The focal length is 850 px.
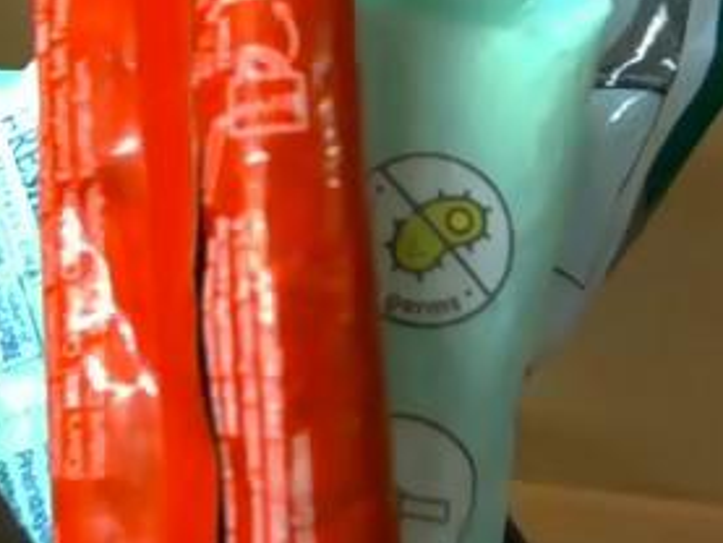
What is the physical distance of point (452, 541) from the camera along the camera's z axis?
67mm

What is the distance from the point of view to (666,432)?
64.1 centimetres

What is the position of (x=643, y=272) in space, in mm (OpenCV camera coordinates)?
(176, 0, 559)

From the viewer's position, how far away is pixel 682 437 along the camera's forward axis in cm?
63.9

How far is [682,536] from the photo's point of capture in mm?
643

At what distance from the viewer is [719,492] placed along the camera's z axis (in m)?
0.667

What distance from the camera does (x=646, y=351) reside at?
1.963 feet

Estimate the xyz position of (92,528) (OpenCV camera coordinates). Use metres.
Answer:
(-0.019, 0.018, 0.059)

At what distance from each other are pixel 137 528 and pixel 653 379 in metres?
0.596

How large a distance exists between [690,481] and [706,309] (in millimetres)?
165

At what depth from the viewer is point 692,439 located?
0.640 m

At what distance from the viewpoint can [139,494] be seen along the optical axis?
0.191 feet

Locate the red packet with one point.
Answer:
(217, 251)
